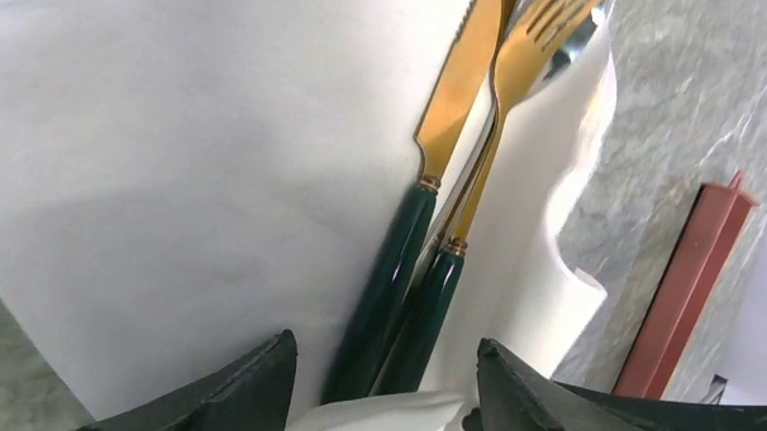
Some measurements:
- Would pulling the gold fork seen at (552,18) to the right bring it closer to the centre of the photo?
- No
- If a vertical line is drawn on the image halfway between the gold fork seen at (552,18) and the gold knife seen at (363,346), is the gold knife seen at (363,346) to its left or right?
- Left
